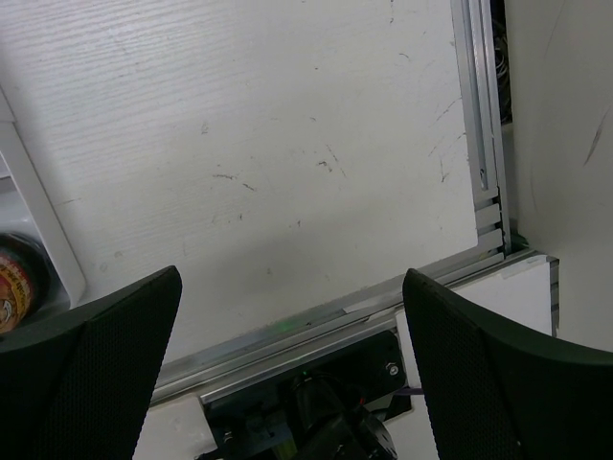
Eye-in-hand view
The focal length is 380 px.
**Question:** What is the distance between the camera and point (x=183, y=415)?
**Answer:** 339 mm

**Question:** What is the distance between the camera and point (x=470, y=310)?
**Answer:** 99 mm

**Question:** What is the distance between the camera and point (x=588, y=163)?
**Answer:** 356 mm

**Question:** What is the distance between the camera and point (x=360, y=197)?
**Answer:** 343 mm

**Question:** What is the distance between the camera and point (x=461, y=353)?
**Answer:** 92 mm

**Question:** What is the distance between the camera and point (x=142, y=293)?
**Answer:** 116 mm

